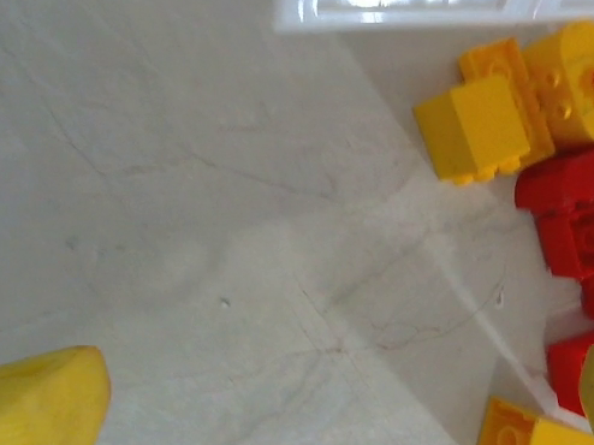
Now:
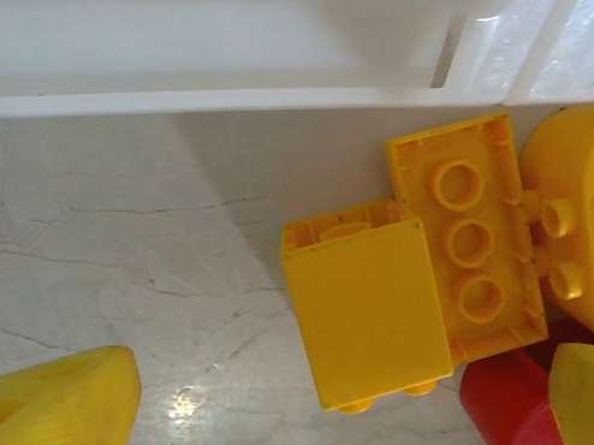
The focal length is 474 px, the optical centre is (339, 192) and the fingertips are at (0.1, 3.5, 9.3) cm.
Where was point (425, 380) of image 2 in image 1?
[515, 155]
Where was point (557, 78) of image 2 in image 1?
[545, 5]
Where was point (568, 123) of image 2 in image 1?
[541, 40]
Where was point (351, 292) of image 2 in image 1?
[479, 109]
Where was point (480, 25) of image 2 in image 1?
out of view
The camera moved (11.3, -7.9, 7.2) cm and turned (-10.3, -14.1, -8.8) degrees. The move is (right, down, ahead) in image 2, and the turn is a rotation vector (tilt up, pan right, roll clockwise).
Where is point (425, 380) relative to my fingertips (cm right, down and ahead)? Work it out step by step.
Same point in image 1: (515, 155)
Lens distortion: small
Without the rotation = (515, 155) rotated by (10.3, 14.1, 8.8) degrees = (684, 98)
Shift in y = 98 - 380 = -282 px
Pixels from centre = 98 - 192 = -94 px
Depth = (focal length × move down - pixels from centre × move ahead) / shift = (474 × (-7.9) - (-94) × 7.2) / (-282) = (-3744.6 - (-676.8)) / (-282) = -3067.8 / (-282) = 10.9 cm
Right of the camera = (x - centre x) × depth / focal length = (425 - 339) × 10.9 / 474 = 2.0 cm
Down from the camera = (y - centre y) × depth / focal length = (380 - 192) × 10.9 / 474 = 4.3 cm
Offset = (right, down, depth) - fingertips = (2.0, 4.3, 10.9) - (0.1, 3.5, 9.3) = (1.9, 0.8, 1.6) cm
Between the fingers? maybe
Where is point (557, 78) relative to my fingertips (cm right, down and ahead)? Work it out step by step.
Same point in image 1: (545, 5)
Lens distortion: small
Without the rotation = (545, 5) rotated by (10.3, 14.1, 8.8) degrees = (779, -92)
Shift in x = 779 - 557 = 222 px
Pixels from centre = 779 - 339 = 440 px
Depth = (focal length × move right - pixels from centre × move ahead) / shift = (474 × 11.3 - 440 × 7.2) / 222 = (5356.2 - 3168) / 222 = 2188.2 / 222 = 9.9 cm
Right of the camera = (x - centre x) × depth / focal length = (557 - 339) × 9.9 / 474 = 4.6 cm
Down from the camera = (y - centre y) × depth / focal length = (78 - 192) × 9.9 / 474 = -2.4 cm
Offset = (right, down, depth) - fingertips = (4.6, -2.4, 9.9) - (0.1, 3.5, 9.3) = (4.5, -5.9, 0.6) cm
Between the fingers? no
